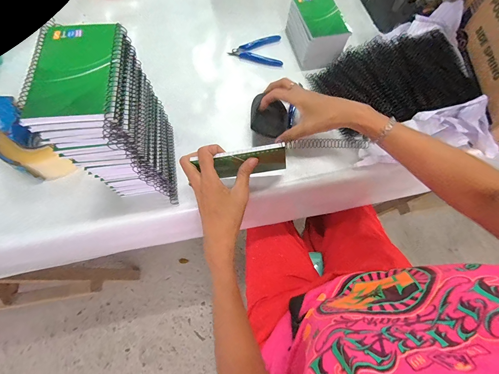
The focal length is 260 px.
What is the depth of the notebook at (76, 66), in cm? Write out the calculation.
Opposite edges: (19, 94), (112, 94)
Physical span: about 9.8 cm
Span in the image = 112 - 19 = 93 px
Depth = focal length * physical span / span in the image = 260 * 9.8 / 93 = 27.4 cm
